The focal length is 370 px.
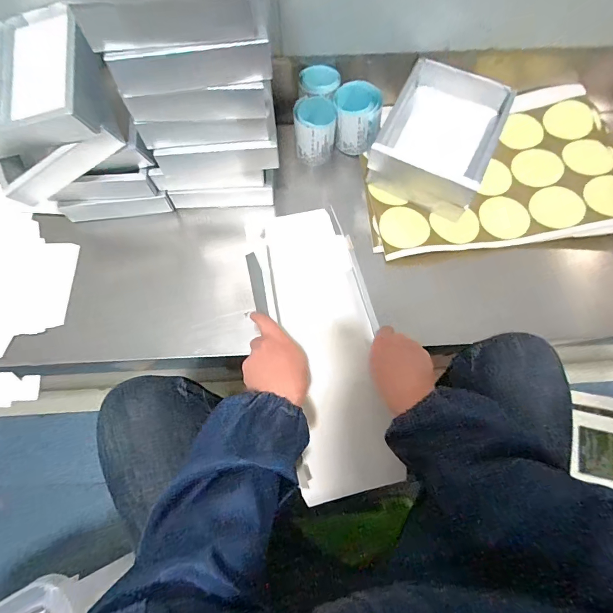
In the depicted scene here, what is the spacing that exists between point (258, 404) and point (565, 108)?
0.75 meters

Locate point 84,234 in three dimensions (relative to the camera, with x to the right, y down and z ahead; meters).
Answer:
(-0.386, -0.124, 0.644)

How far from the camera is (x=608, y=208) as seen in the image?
23.24 inches

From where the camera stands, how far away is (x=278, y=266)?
1.860 feet

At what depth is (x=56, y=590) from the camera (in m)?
0.43

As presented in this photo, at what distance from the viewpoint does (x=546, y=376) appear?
1.454 ft

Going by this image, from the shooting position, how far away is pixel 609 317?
65.6cm

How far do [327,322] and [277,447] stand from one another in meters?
0.23

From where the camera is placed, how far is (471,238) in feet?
1.97

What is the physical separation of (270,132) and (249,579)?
18.82 inches

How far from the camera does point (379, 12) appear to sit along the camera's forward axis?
2.224 ft

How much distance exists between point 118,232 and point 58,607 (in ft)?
1.84

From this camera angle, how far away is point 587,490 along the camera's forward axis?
1.037 feet

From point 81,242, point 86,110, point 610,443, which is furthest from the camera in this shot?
point 610,443

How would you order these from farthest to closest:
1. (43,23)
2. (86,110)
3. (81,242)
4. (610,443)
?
(610,443), (81,242), (43,23), (86,110)

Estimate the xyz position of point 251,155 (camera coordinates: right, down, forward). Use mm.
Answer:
(-77, -209, 513)

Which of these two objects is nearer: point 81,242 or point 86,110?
point 86,110

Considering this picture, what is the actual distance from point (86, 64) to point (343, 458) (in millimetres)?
571

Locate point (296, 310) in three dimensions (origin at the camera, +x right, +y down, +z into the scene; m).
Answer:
(-0.014, 0.006, 0.548)

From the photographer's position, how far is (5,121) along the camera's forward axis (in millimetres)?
469

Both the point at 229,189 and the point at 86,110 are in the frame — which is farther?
the point at 229,189

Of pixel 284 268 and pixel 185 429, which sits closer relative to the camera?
pixel 185 429

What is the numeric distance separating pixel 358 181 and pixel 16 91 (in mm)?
499
